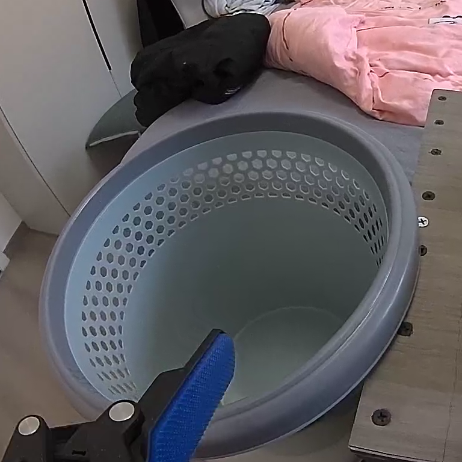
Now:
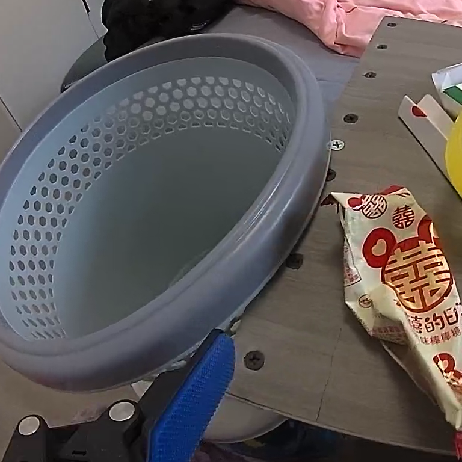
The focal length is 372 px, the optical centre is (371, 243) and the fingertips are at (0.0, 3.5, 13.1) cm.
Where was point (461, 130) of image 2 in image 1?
out of view
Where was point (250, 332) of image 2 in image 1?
[374, 393]
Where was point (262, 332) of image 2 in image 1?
[385, 392]
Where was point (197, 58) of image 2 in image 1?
[262, 132]
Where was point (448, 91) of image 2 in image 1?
out of view
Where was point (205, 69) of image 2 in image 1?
[271, 143]
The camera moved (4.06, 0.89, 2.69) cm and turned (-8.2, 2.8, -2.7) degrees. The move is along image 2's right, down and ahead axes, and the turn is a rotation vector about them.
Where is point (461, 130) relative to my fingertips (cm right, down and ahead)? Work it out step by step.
Match in image 1: out of view, so can't triangulate
Depth by eye ≈ 13.7 cm
Right of the camera ≈ 3.5 cm
Down from the camera ≈ -4.4 cm
Offset = (right, down, depth) − fingertips = (3.5, -4.4, 13.7) − (0.0, 3.5, 13.1) = (3.5, -7.9, 0.6) cm
Would the fingertips close on that exact spot? no
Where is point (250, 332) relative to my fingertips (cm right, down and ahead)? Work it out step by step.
Match in image 1: (374, 393)
Lens distortion: small
With the camera's turn undone = (374, 393) rotated by (8.2, -2.8, 2.7) degrees = (351, 334)
Parallax in x = 351 − 250 = 101 px
Pixels from centre = 351 − 371 = -20 px
Depth = (focal length × move right − pixels from centre × move ahead) / parallax = (372 × 4.06 − (-20) × 2.69) / 101 = (1510.32 − (-53.8)) / 101 = 1564.12 / 101 = 15.5 cm
Right of the camera ≈ -5.3 cm
Down from the camera ≈ 3.9 cm
Offset = (right, down, depth) − fingertips = (-5.3, 3.9, 15.5) − (0.0, 3.5, 13.1) = (-5.3, 0.4, 2.4) cm
Would the fingertips close on that exact spot? no
